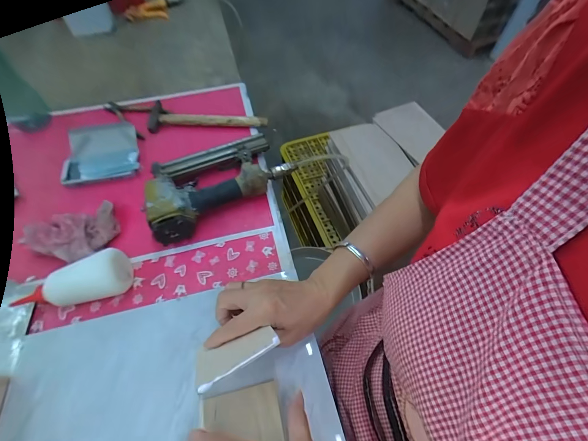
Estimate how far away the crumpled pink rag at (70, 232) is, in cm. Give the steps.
Edge pixels: (20, 243), (114, 214)
Real size across the view: about 15.4 cm
Size in pixels = sqrt((114 - 20)^2 + (243 - 214)^2) = 98 px
Focal length: about 290 px
Depth = focal length * real size / size in pixels = 290 * 15.4 / 98 = 45.6 cm
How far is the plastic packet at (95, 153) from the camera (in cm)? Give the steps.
Edge pixels: (63, 163), (139, 163)
Real size across the view: about 14.7 cm
Size in pixels = 139 - 63 = 76 px
Depth = focal length * real size / size in pixels = 290 * 14.7 / 76 = 56.1 cm
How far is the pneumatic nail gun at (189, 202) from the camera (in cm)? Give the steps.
Edge pixels: (144, 208), (293, 168)
Real size across the view: about 26.8 cm
Size in pixels = sqrt((293 - 144)^2 + (208 - 168)^2) = 154 px
Depth = focal length * real size / size in pixels = 290 * 26.8 / 154 = 50.5 cm
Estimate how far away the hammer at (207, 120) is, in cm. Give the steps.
Edge pixels: (147, 127), (267, 120)
Real size across the view: about 26.0 cm
Size in pixels = sqrt((267 - 147)^2 + (127 - 120)^2) = 120 px
Depth = focal length * real size / size in pixels = 290 * 26.0 / 120 = 62.8 cm
